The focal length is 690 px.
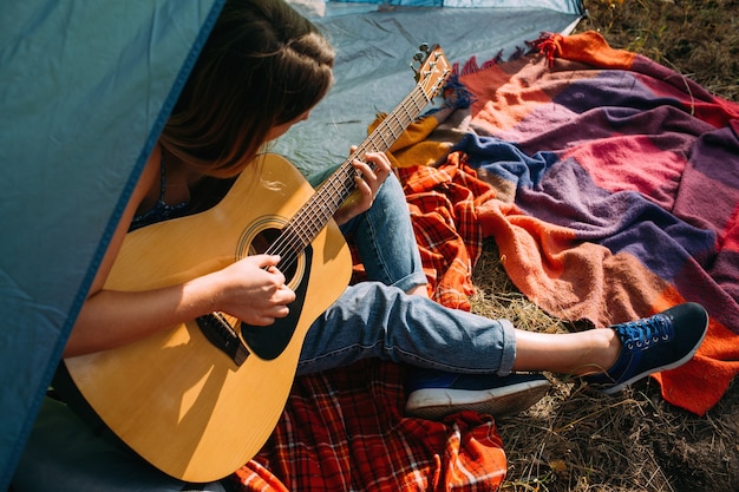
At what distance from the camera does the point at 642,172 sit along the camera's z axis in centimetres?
209

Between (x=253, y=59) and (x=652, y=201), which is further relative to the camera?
(x=652, y=201)

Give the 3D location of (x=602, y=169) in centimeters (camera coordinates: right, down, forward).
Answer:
(72, -24, 213)

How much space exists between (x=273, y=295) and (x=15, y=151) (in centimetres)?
51

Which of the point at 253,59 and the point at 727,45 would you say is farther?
the point at 727,45

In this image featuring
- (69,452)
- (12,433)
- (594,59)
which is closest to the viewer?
(12,433)

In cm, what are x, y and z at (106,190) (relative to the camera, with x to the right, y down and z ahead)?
(-34, -7, 89)

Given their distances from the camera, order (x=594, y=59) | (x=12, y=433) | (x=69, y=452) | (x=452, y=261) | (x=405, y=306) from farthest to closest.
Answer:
(x=594, y=59) > (x=452, y=261) > (x=405, y=306) > (x=69, y=452) > (x=12, y=433)

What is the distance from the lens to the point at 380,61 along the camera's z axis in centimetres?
235

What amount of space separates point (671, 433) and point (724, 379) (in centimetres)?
20

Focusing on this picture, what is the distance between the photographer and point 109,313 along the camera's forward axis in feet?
3.35

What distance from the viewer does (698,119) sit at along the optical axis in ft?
7.31

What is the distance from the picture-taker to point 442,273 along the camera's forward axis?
6.05ft

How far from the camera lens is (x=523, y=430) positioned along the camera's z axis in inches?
61.7

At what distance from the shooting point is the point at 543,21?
258cm

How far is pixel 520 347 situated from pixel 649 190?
2.80ft

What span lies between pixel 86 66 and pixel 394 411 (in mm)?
956

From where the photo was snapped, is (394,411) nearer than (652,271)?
Yes

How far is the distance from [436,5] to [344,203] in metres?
1.24

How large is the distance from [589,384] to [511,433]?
235 millimetres

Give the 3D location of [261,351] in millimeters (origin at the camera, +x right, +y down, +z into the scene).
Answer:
(-196, 191, 1258)

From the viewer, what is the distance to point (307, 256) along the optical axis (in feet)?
4.65

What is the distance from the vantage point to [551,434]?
5.15 feet
